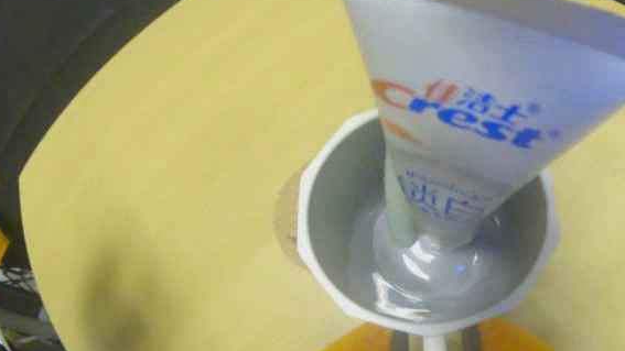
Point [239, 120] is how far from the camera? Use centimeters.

About 33.0cm

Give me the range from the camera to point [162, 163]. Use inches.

About 13.9in

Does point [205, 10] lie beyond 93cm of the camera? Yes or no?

No

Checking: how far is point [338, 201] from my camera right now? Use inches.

About 5.2in

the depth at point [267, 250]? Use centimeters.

About 26.4cm

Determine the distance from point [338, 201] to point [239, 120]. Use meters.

About 0.226m

